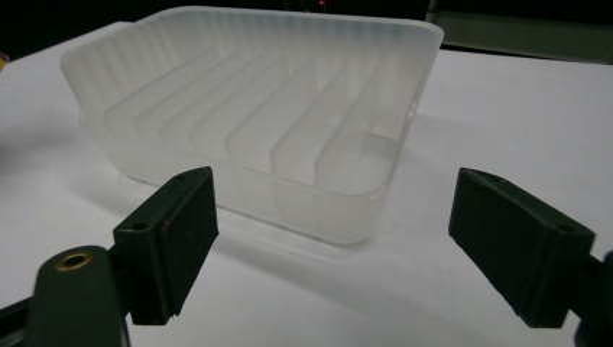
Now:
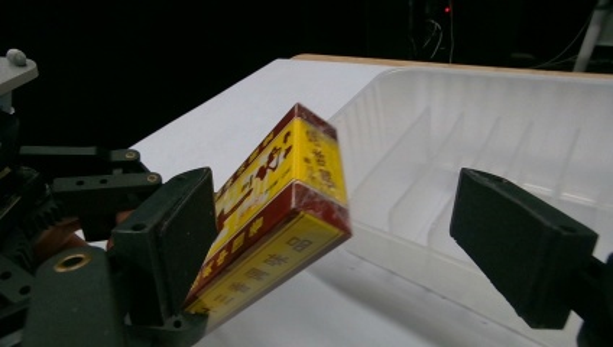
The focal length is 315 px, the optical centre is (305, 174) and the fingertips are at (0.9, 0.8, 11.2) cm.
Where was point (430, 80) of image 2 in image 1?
[206, 18]
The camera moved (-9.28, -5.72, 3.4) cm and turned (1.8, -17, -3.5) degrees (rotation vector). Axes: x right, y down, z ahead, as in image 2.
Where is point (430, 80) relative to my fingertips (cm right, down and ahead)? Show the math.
In image 1: (206, 18)
Lens distortion: small
Corrected for the turn = (206, 18) rotated by (-1.8, 17, 3.5) degrees = (312, 34)
Parallax in x = 312 − 430 = -118 px
Pixels from centre = 312 − 305 = 7 px
Depth = (focal length × move right − pixels from centre × move ahead) / parallax = (315 × (-9.28) − 7 × 3.4) / (-118) = (-2923.2 − 23.8) / (-118) = -2947 / (-118) = 25.0 cm
Right of the camera = (x − centre x) × depth / focal length = (430 − 305) × 25.0 / 315 = 9.9 cm
Down from the camera = (y − centre y) × depth / focal length = (80 − 174) × 25.0 / 315 = -7.5 cm
From the fingertips = (right, down, depth) − fingertips = (9.9, -7.5, 25.0) − (0.9, 0.8, 11.2) = (9.0, -8.3, 13.8) cm
Between the fingers? no
